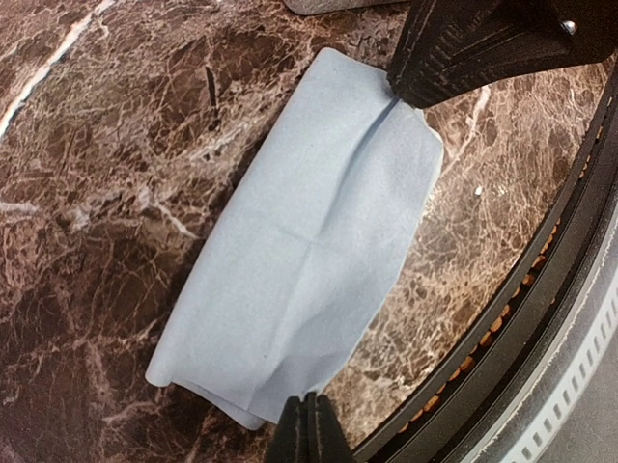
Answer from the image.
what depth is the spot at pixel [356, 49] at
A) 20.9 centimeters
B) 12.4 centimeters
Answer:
B
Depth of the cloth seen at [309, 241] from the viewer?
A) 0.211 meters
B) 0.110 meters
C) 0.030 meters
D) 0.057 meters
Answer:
B
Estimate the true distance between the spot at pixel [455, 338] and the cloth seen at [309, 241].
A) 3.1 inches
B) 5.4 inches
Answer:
A
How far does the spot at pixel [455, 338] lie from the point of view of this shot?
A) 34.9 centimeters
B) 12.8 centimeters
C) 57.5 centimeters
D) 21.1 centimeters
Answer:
B
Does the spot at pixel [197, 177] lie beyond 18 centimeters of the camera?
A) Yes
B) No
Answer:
B
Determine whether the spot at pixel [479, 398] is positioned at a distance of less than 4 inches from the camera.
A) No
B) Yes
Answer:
A
